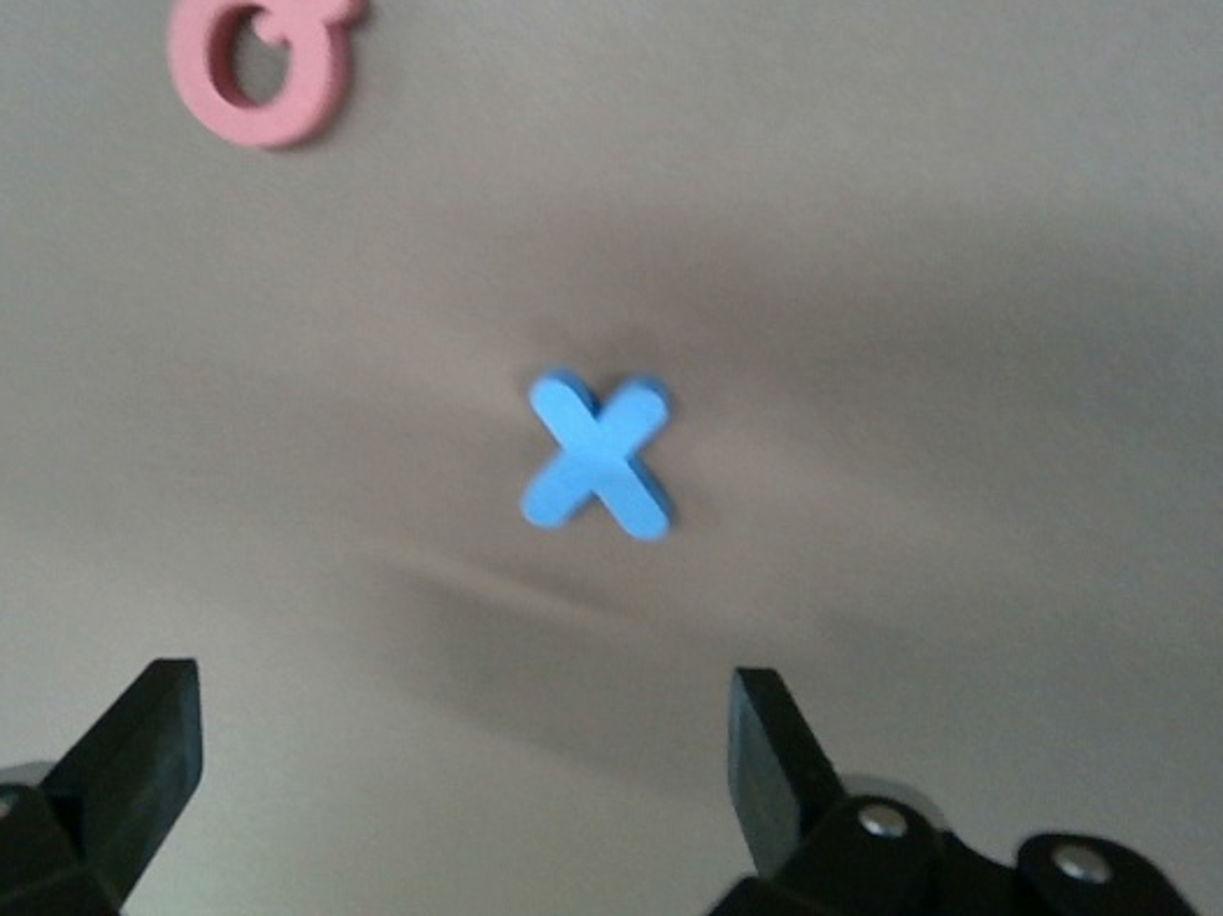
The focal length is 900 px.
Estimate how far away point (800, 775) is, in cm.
11.6
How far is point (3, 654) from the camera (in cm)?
23.9
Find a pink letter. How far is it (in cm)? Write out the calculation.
Location: (308, 15)
Endpoints: (169, 44), (351, 69)
Size in the image = sqrt((351 - 169)^2 + (69 - 44)^2) = 184 px
Physical size ≈ 3.4 cm
Depth = focal length * physical size / size in the image = 900 * 3.4 / 184 = 16.6 cm
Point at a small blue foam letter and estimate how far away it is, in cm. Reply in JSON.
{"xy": [596, 463], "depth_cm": 17.4}
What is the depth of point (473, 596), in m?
0.199
